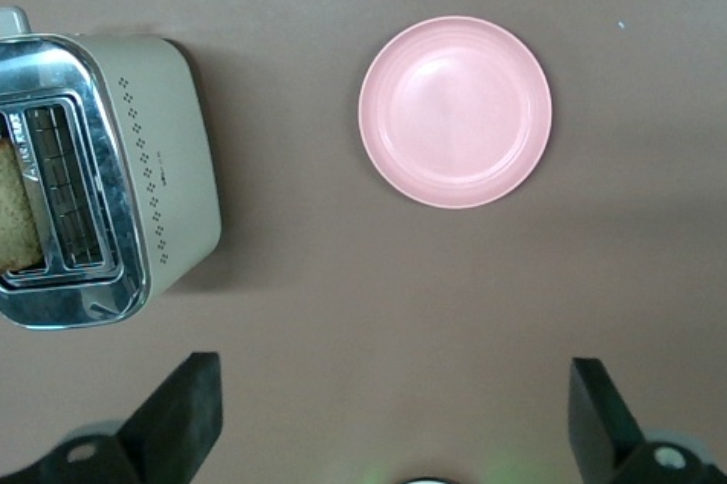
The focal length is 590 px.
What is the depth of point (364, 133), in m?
0.62
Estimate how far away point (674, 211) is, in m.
0.64
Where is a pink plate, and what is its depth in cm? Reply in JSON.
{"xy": [454, 107], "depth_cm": 62.9}
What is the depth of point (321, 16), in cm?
62.2
